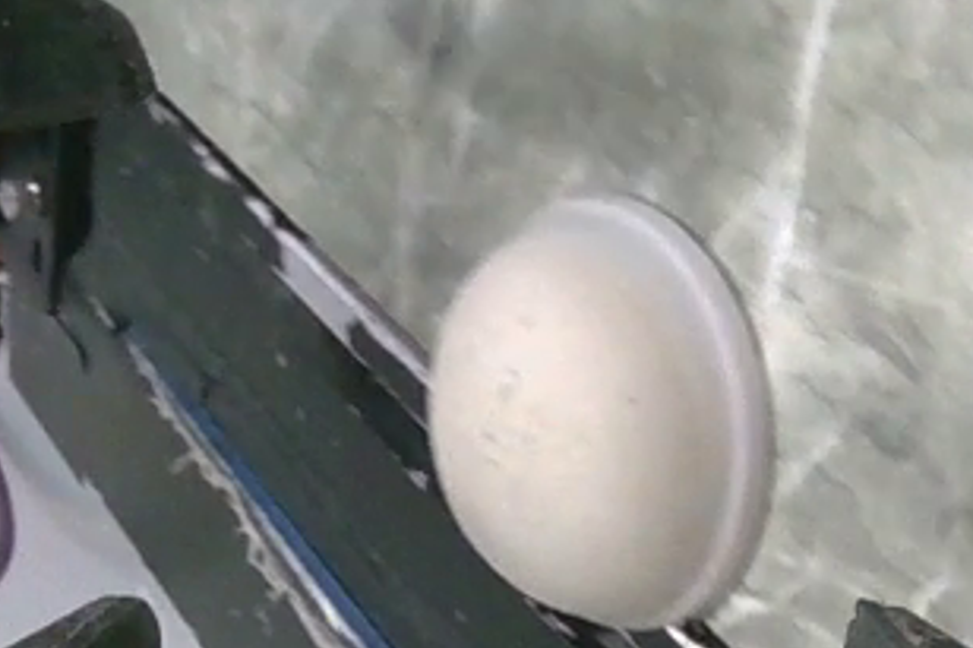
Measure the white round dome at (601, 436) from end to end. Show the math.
Actual span ≈ 6.1 cm
Edges: (601, 200), (601, 621)
Span in pixels = 621 - 200 = 421 px
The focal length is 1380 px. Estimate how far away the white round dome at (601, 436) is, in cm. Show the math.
Distance = focal length * actual span / span in pixels = 1380 * 6.1 / 421 = 20.0 cm
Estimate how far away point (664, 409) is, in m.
0.188
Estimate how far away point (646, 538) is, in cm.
19.1
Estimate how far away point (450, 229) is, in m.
0.235
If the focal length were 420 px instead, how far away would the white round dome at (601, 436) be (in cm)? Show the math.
Distance = focal length * actual span / span in pixels = 420 * 6.1 / 421 = 6.1 cm
